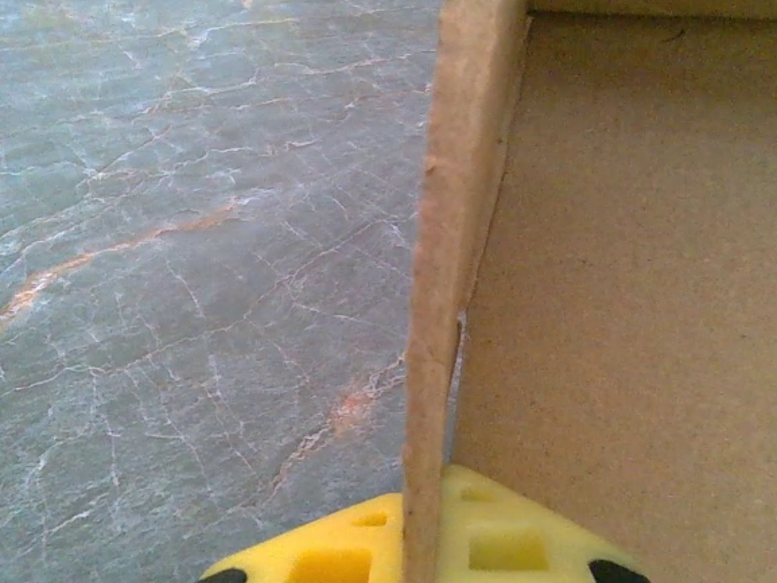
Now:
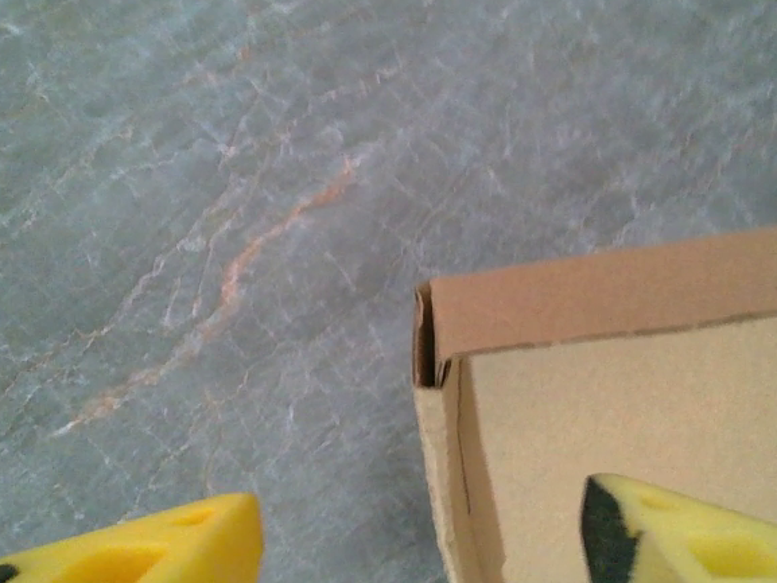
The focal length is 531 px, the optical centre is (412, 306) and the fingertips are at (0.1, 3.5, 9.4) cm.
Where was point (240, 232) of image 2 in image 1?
[72, 243]
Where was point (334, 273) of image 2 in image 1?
[181, 297]
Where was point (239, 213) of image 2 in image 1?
[80, 226]
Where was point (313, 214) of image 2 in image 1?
[174, 238]
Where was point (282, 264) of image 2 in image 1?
[113, 280]
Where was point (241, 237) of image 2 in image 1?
[71, 248]
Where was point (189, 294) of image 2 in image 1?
out of view
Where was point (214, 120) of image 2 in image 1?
[92, 150]
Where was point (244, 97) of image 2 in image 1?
[136, 139]
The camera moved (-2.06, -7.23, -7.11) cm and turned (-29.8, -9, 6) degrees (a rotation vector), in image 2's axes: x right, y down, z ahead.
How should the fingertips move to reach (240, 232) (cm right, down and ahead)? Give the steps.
Same point in image 1: (72, 243)
Lens distortion: small
With the camera's turn undone = (72, 243) rotated by (29.8, 9, -6) degrees = (107, -24)
Shift in y = -24 - 232 = -256 px
Pixels from centre = -24 - 306 = -330 px
Depth = (focal length * move down - pixels from centre * move ahead) / shift = (531 * (-7.23) - (-330) * (-7.11)) / (-256) = (-3839.13 - 2346.3) / (-256) = -6185.43 / (-256) = 24.2 cm
Right of the camera = (x - centre x) * depth / focal length = (240 - 412) * 24.2 / 531 = -7.8 cm
Down from the camera = (y - centre y) * depth / focal length = (232 - 306) * 24.2 / 531 = -3.4 cm
From the fingertips = (right, down, depth) - fingertips = (-7.8, -3.4, 24.2) - (0.1, 3.5, 9.4) = (-7.9, -6.9, 14.8) cm
Would closing now pinch that exact spot? no
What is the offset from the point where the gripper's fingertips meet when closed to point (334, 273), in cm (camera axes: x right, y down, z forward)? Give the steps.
Same point in image 1: (181, 297)
Lens distortion: small
With the camera's turn undone = (181, 297) rotated by (29.8, 9, -6) degrees = (236, 24)
Shift in y = 24 - 273 = -249 px
Pixels from centre = 24 - 306 = -282 px
Depth = (focal length * move down - pixels from centre * move ahead) / shift = (531 * (-7.23) - (-282) * (-7.11)) / (-249) = (-3839.13 - 2005.02) / (-249) = -5844.15 / (-249) = 23.5 cm
Right of the camera = (x - centre x) * depth / focal length = (334 - 412) * 23.5 / 531 = -3.5 cm
Down from the camera = (y - centre y) * depth / focal length = (273 - 306) * 23.5 / 531 = -1.5 cm
From the fingertips = (right, down, depth) - fingertips = (-3.5, -1.5, 23.5) - (0.1, 3.5, 9.4) = (-3.6, -5.0, 14.1) cm
Would closing now pinch that exact spot? no
